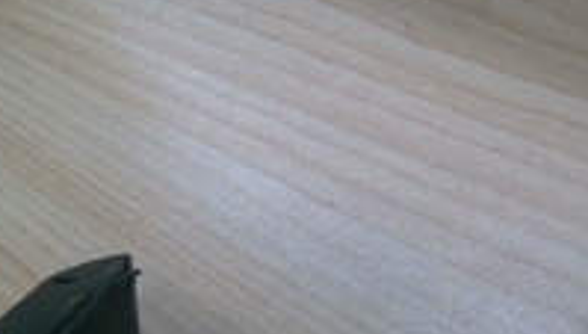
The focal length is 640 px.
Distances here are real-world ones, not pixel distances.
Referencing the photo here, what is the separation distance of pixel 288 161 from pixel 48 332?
6.5cm

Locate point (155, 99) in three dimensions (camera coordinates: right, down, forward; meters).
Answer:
(-0.028, -0.013, 0.136)

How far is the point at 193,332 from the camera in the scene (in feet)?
0.349

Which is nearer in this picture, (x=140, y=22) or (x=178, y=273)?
(x=178, y=273)

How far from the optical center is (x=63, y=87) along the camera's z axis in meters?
0.139

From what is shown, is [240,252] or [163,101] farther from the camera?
[163,101]

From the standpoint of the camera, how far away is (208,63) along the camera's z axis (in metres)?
0.141

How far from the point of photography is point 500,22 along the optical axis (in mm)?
143

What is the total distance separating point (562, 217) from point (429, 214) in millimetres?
24

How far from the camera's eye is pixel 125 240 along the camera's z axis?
0.117m

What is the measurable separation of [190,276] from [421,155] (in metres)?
0.049

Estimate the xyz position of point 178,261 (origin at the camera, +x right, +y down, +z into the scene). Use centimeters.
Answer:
(-2.0, 1.7, 11.4)

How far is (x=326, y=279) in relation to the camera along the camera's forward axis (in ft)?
0.362

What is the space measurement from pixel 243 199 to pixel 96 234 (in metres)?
0.027

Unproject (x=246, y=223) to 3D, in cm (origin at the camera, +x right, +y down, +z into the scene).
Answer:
(-0.8, 1.0, 11.8)

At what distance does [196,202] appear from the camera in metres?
0.121

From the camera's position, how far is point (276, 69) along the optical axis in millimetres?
139

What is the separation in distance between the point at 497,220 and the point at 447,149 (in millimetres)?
18

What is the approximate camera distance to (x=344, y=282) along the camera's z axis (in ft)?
0.360

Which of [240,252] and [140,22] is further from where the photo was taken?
[140,22]

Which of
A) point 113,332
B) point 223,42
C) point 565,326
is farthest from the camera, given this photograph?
point 223,42

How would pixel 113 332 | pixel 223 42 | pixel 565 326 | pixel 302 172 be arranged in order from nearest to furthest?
pixel 113 332, pixel 565 326, pixel 302 172, pixel 223 42
